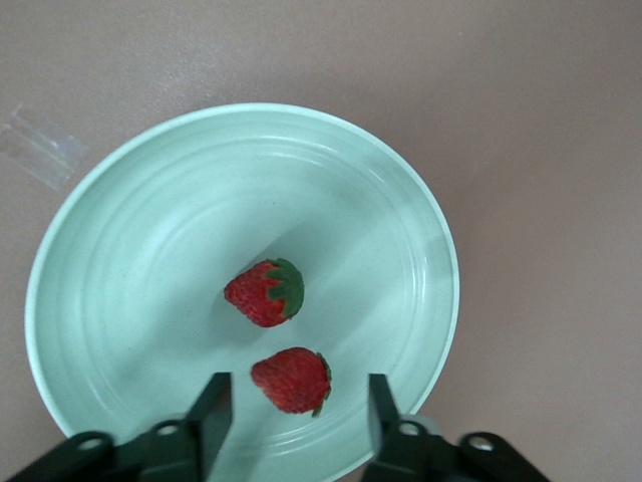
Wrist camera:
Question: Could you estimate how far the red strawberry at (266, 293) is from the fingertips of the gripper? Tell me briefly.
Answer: Estimated at 1.7 in.

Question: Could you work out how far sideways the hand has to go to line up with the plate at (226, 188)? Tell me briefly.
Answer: For the plate at (226, 188): 1.4 in left.

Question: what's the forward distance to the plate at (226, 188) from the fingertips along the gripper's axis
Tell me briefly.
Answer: Roughly 1.1 in ahead of the tips.

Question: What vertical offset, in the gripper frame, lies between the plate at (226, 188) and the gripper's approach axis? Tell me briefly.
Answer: It's 3.4 in up.

